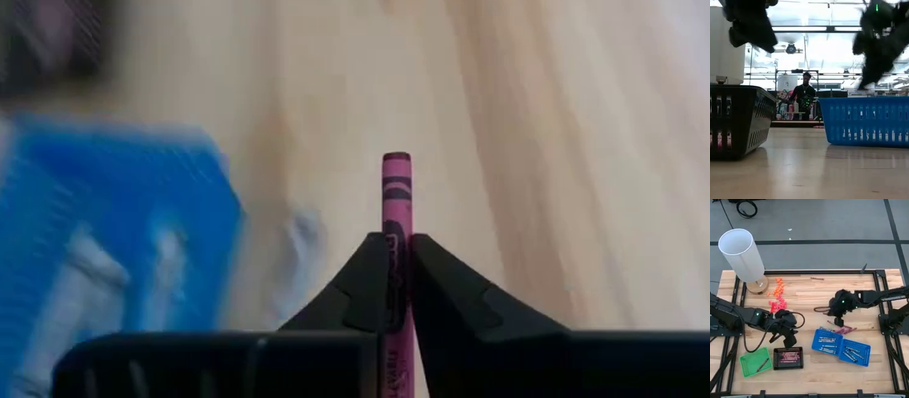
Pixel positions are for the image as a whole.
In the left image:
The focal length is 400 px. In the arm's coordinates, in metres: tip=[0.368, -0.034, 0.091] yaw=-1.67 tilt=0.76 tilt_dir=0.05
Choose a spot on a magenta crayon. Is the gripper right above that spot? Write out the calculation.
Magenta crayon: at (395, 202)
Where the gripper would land: (410, 292)
Error right in the picture ≈ -0.001 m
Error up in the picture ≈ 0.010 m
Picture right, in the arm's axes = (cos(yaw), sin(yaw)) = (cos(-1.67), sin(-1.67)) = (-0.099, -0.995)
Picture up, in the arm's axes = (-sin(yaw), cos(yaw)) = (0.995, -0.099)
Move = error right * picture right + error up * picture up = -0.001 * (-0.099, -0.995) + 0.010 * (0.995, -0.099) = (0.010, 0.000) m
Target = tip + move = (0.368, -0.034) + (0.010, 0.000) = (0.378, -0.034) m
Distance to move = sqrt(0.010^2 + 0.000^2) = 0.010 m
Lined up (within 0.02 m)? 0.010 < 0.02, so yes
